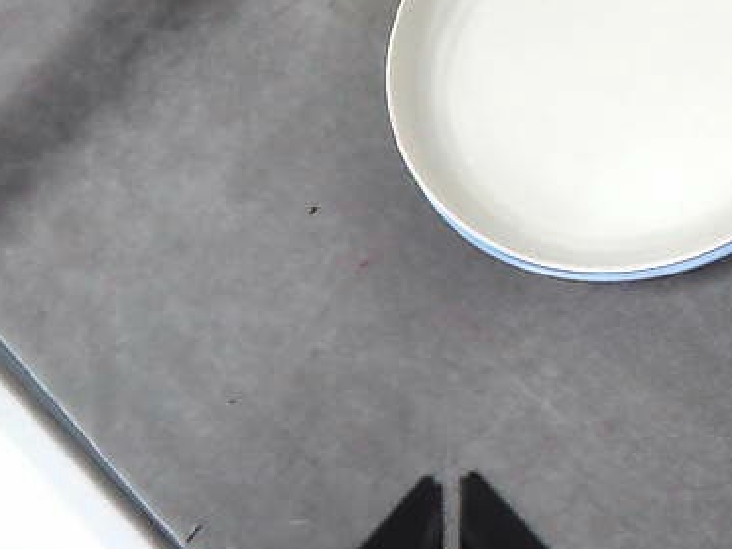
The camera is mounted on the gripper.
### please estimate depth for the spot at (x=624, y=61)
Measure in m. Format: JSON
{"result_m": 0.386}

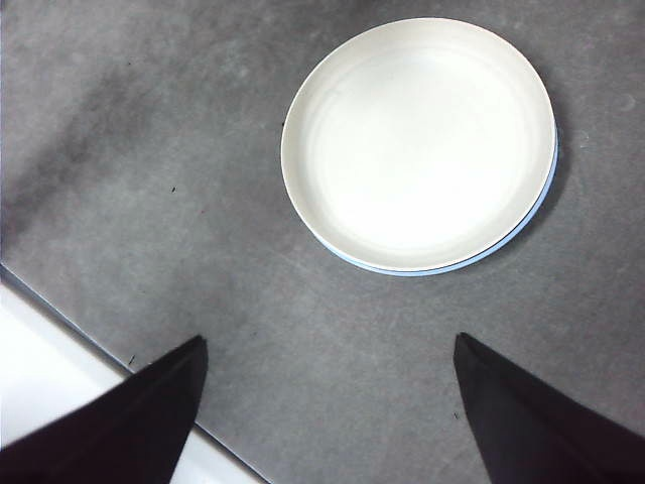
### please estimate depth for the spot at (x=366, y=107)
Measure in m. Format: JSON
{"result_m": 0.387}

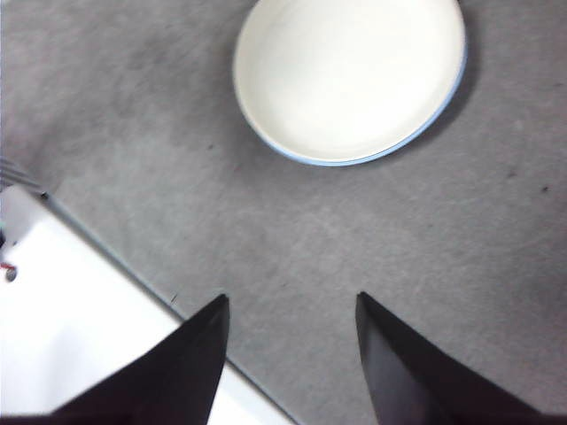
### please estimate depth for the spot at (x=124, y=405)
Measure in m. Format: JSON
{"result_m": 0.069}

